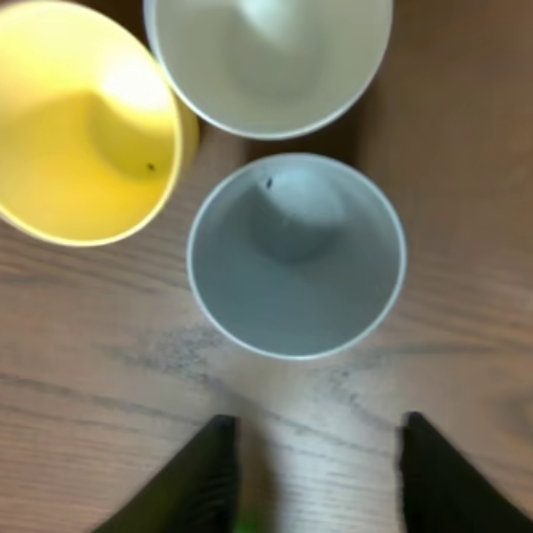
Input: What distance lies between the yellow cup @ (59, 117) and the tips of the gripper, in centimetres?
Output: 18.8 cm
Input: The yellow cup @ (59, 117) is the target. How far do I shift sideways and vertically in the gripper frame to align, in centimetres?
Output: 10.9 cm left, then 3.9 cm up
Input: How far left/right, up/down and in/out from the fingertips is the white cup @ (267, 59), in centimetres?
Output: 1.9 cm left, then 6.0 cm up, then 17.9 cm forward
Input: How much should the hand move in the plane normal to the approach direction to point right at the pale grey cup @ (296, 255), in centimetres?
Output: 0.5 cm left, then 3.5 cm down
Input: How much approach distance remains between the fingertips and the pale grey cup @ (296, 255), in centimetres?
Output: 16.3 cm
